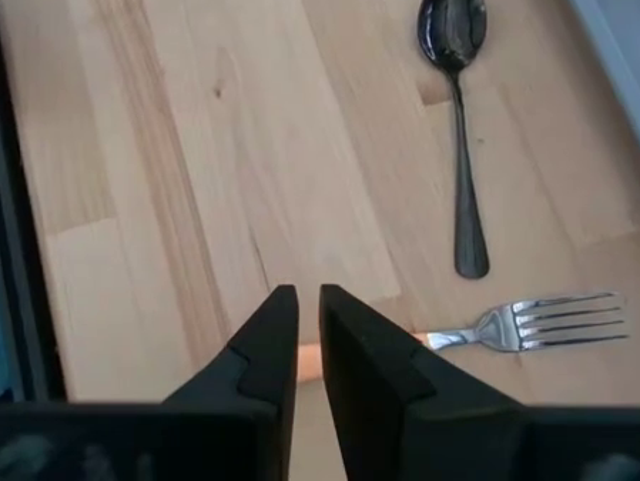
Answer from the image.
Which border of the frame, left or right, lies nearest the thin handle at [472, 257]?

Right

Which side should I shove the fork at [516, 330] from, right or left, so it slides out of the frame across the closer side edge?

Left

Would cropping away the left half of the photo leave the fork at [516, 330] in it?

Yes

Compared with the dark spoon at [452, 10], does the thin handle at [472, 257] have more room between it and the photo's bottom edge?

No

